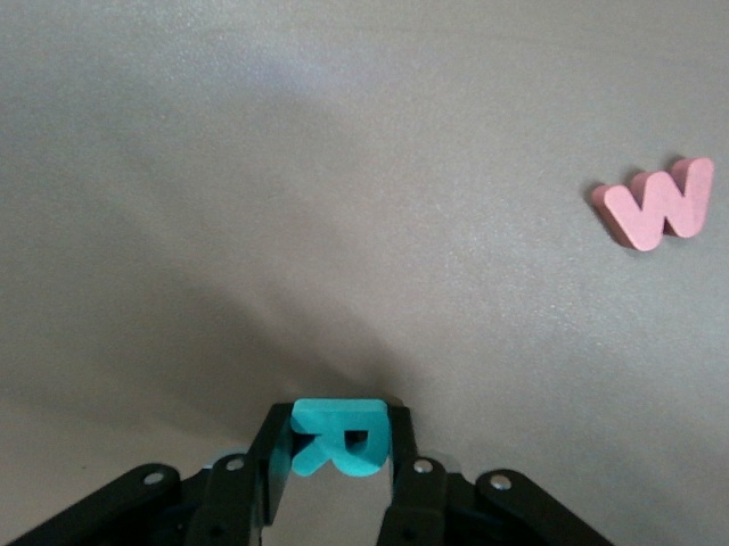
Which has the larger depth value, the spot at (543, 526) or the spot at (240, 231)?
I'd go with the spot at (240, 231).
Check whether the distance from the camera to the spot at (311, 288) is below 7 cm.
nope
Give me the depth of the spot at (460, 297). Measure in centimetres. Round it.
It's about 15 cm away.
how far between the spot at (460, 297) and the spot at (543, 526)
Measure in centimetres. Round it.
My estimate is 7 cm.
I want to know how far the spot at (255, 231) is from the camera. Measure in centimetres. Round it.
14 cm from the camera.
